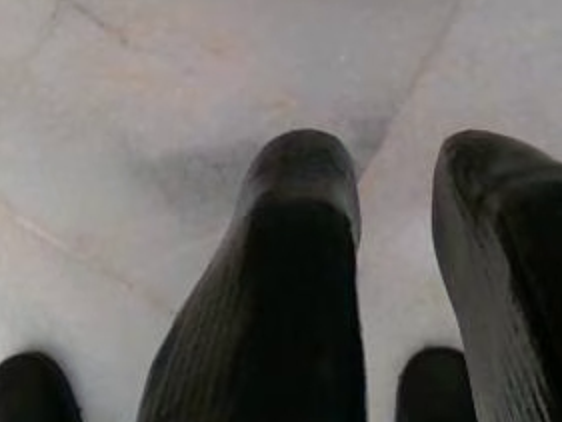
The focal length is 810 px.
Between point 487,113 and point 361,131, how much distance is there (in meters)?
0.10

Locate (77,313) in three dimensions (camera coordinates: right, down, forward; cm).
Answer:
(-17.1, 8.4, 69.9)

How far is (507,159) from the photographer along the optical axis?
8.4cm

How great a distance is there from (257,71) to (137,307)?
0.730 ft

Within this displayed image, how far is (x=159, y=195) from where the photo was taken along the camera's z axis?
69.5cm

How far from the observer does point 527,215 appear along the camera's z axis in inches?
2.83

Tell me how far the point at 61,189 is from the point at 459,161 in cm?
65.6

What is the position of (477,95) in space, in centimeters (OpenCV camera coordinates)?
(16.3, -9.6, 66.2)

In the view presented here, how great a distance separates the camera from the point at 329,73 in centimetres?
68.1

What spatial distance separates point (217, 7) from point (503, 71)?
25.3 cm

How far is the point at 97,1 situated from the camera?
0.72 meters

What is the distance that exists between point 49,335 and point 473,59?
16.74 inches

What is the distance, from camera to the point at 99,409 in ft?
2.26

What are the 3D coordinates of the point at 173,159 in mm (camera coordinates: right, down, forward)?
(-92, -45, 696)

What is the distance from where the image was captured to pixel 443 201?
0.10 m

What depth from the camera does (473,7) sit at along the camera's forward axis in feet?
2.19

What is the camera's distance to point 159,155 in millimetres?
698
